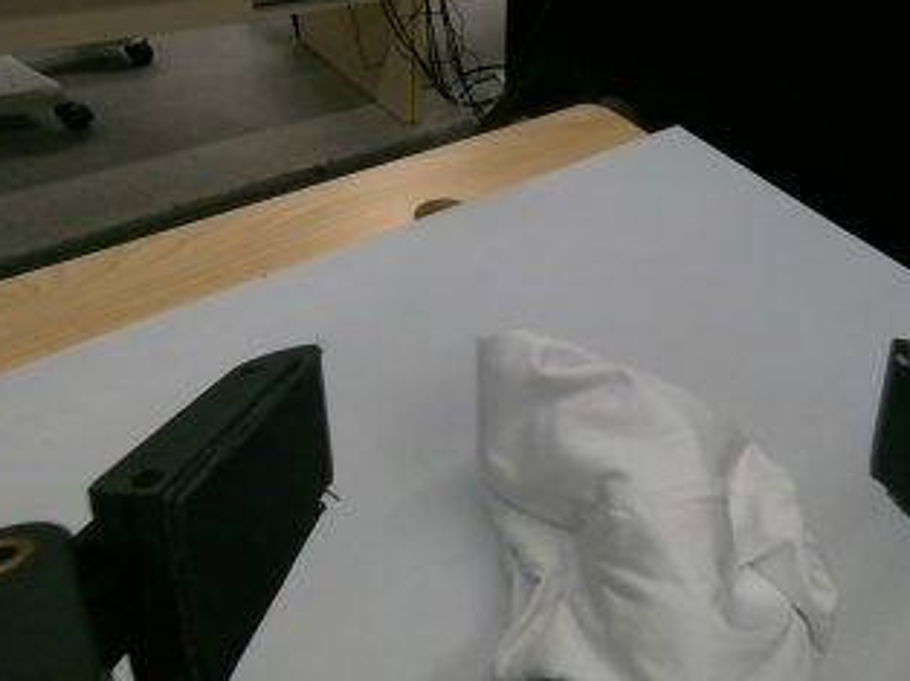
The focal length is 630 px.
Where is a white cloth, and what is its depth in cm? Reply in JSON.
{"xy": [668, 569], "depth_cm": 21.0}
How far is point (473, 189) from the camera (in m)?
0.502
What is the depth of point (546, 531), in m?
0.254
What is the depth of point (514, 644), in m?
0.236
